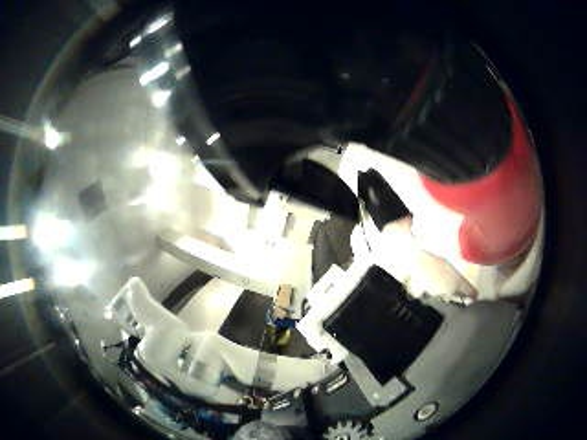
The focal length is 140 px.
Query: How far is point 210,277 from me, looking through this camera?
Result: Approximately 3.9 meters
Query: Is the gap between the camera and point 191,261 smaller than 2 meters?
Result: No
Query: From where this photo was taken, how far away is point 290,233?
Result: Approximately 3.4 meters
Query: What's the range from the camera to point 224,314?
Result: Approximately 2.9 meters
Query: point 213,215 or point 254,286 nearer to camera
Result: Point 254,286
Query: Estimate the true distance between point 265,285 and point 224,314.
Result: Approximately 1.7 meters
